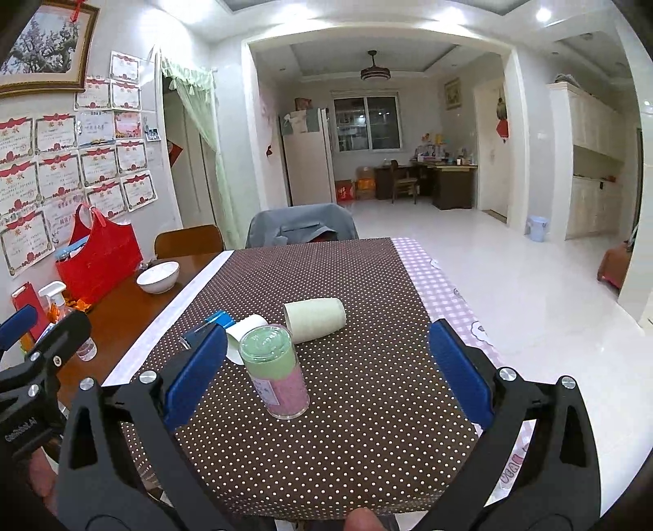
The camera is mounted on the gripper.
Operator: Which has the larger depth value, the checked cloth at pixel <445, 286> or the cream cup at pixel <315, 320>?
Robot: the checked cloth
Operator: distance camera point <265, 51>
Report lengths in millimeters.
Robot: 2415 millimeters
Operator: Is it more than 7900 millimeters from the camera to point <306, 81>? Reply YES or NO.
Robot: NO
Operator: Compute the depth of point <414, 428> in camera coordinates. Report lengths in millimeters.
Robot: 260 millimeters
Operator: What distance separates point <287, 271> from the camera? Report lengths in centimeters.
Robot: 74.0 centimeters
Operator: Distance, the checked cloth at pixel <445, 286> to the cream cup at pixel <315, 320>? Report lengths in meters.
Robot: 0.339 meters
